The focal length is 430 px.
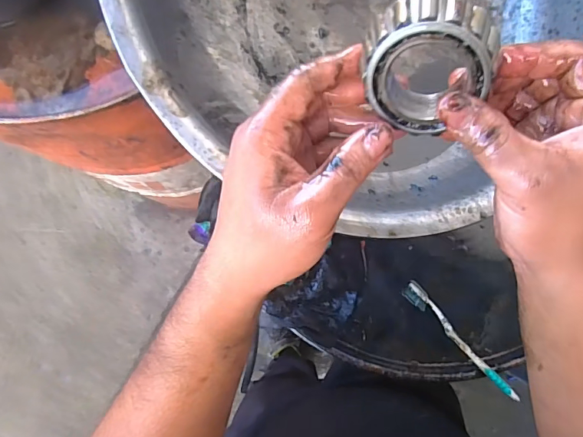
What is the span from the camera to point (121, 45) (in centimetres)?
38.5

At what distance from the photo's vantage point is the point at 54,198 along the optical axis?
141.6cm

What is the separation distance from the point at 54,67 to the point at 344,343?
1.535ft

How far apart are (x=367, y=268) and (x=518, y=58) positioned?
13.47 inches

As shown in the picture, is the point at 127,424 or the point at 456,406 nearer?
the point at 127,424

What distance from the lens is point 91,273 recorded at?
4.744 ft

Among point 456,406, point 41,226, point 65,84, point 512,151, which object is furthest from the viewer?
point 41,226

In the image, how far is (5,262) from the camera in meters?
1.402

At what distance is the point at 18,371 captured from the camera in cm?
138.2

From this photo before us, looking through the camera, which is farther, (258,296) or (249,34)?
(249,34)

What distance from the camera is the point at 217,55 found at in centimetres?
52.1

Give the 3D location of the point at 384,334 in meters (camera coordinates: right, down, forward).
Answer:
(0.117, 0.144, 0.517)

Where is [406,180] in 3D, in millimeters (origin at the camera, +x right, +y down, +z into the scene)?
(142, -46, 518)

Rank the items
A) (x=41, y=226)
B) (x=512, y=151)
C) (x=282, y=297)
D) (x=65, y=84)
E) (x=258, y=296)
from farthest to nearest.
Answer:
(x=41, y=226) → (x=65, y=84) → (x=282, y=297) → (x=258, y=296) → (x=512, y=151)

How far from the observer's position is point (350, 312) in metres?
0.505

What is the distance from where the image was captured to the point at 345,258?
0.522 m

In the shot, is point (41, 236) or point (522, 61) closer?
point (522, 61)

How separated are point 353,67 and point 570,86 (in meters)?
0.113

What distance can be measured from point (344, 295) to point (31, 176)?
4.208ft

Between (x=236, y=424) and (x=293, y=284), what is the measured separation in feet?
0.938

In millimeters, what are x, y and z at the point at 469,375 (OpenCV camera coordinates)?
(212, 187, 483)

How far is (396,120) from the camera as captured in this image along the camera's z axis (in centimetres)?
23.8

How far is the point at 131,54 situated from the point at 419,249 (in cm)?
36.6
